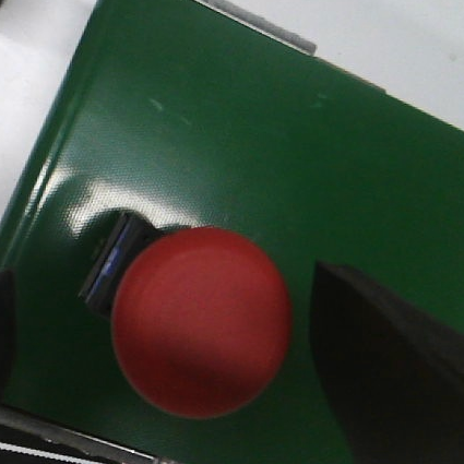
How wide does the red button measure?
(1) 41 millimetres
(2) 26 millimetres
1
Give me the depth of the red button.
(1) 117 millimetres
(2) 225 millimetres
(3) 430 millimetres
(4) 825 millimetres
1
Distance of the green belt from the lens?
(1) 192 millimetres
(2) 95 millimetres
1
